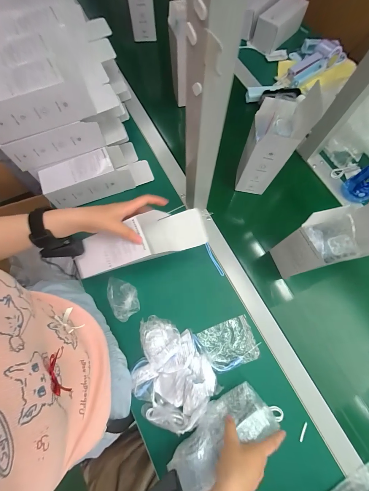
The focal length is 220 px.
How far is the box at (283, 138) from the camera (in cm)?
46.1
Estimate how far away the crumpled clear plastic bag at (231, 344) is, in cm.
44.5
